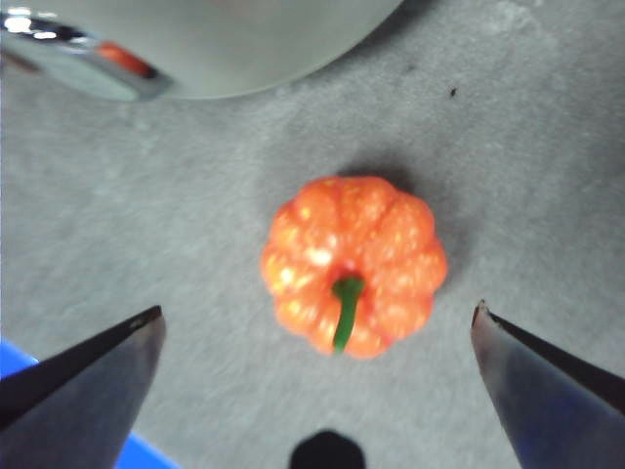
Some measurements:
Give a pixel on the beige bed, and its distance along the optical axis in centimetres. I'd need a view that shows the beige bed, and this one doesn't.
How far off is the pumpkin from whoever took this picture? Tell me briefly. Measured from the camera, the pumpkin is 18 centimetres away.
